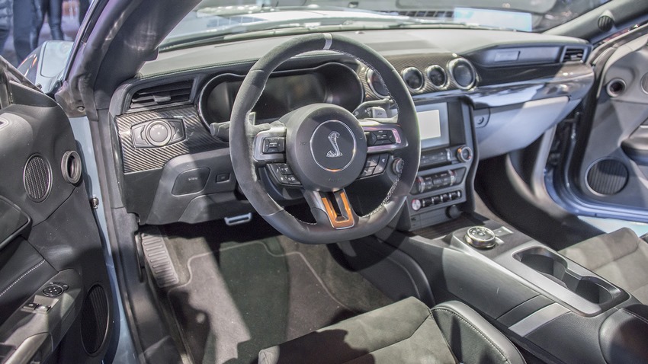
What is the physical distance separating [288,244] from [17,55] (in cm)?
207

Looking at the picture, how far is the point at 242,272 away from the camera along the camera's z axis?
2.31 m

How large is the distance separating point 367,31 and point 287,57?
1.22 m

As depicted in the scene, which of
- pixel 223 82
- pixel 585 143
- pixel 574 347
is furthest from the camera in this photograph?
pixel 585 143

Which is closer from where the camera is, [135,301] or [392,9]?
[135,301]

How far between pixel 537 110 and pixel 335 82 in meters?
1.15

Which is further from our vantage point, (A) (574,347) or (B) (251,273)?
(B) (251,273)

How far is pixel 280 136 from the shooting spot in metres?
1.24

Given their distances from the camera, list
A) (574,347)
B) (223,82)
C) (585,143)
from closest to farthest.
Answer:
1. (574,347)
2. (223,82)
3. (585,143)

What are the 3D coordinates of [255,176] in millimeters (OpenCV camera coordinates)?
(-175, -15, 1190)

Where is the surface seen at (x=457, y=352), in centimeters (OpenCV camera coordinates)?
(41, 53, 144)

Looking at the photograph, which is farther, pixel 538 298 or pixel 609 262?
pixel 609 262

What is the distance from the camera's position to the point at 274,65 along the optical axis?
1.17 m

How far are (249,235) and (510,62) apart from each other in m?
1.57

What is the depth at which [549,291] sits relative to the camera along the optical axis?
1558mm

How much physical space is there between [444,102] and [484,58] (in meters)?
0.33

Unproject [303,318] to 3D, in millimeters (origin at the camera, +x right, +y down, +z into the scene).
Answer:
(-95, 641, 2180)

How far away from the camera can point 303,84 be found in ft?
6.14

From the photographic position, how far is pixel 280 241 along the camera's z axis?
8.14 feet

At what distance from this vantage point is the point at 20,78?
1.39m

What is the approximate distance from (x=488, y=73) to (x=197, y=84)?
1345 mm

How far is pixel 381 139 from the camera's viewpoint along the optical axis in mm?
1359

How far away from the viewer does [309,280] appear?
236 cm
